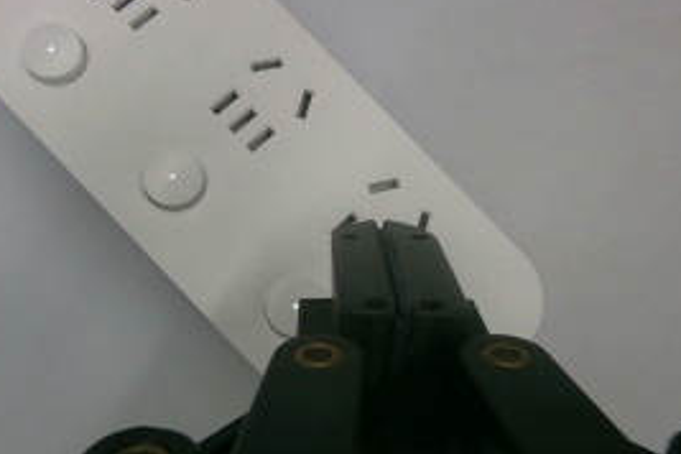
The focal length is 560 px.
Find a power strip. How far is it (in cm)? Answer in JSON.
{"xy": [230, 146], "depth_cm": 13.5}
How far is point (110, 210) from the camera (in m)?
0.130
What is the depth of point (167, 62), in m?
0.135
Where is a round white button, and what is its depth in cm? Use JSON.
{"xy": [54, 49], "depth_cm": 13.1}
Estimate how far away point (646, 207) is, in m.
0.178
